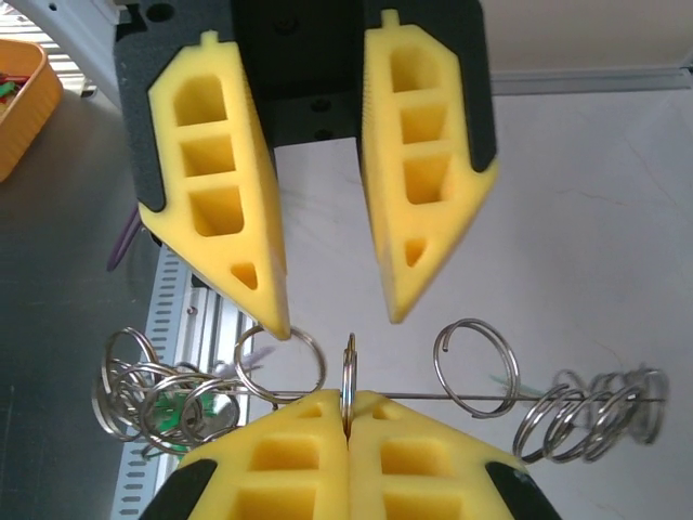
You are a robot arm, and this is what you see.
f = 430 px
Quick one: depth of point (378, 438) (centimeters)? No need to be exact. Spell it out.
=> seven centimetres
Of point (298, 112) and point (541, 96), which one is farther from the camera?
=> point (541, 96)
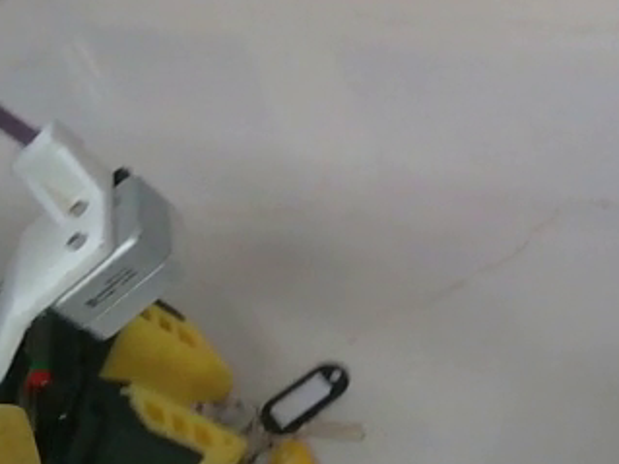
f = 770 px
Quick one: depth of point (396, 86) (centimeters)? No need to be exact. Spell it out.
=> fifty-four centimetres
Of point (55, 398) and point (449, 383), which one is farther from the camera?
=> point (449, 383)
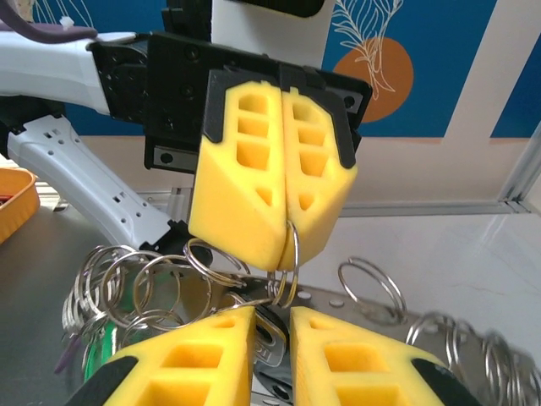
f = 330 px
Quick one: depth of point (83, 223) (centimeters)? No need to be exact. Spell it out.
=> sixty-one centimetres
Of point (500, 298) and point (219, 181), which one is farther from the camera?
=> point (500, 298)
